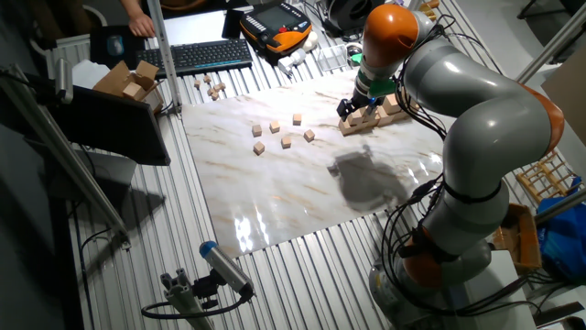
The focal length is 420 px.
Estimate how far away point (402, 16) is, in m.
0.950
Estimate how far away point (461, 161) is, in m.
0.730
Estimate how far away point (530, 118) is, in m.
0.704
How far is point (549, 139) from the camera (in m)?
0.714
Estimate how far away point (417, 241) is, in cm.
95.3
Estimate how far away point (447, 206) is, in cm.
87.1
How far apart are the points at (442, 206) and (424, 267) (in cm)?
15.3
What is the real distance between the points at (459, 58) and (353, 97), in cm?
43.1
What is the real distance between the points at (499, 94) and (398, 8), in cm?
32.8
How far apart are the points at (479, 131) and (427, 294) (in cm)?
47.3
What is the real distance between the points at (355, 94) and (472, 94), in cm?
44.5
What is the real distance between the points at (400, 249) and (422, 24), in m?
0.546
